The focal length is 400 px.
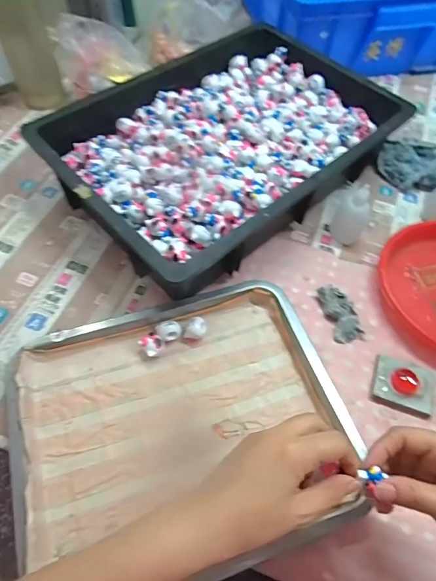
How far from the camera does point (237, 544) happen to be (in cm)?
25.7

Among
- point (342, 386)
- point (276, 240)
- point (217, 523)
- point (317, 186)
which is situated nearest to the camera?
point (217, 523)

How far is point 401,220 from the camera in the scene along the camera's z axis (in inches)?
22.10

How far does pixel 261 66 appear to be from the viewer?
66.1cm

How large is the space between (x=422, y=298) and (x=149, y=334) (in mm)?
328

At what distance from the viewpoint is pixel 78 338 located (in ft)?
1.451

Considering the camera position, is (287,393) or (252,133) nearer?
(287,393)

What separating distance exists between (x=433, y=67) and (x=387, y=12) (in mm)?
169

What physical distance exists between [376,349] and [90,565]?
346mm

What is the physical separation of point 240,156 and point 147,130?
13.6 centimetres

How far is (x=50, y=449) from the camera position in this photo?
15.15 inches

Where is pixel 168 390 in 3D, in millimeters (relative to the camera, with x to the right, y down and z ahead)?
(-53, 106, 429)

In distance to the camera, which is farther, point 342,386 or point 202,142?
point 202,142

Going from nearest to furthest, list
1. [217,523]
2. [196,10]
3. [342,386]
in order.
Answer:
1. [217,523]
2. [342,386]
3. [196,10]

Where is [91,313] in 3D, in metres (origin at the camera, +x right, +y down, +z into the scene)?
(-0.149, 0.027, 0.475)

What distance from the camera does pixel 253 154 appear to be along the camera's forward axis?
530 millimetres

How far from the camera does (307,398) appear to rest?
1.377 feet

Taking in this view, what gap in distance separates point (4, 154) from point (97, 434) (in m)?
0.421

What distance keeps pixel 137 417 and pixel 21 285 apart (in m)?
0.220

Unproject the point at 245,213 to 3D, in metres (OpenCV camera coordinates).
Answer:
(0.034, -0.094, 0.492)

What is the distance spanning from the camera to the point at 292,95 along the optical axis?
2.017 feet

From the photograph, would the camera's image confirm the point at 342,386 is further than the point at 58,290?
No

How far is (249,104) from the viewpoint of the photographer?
59.4cm
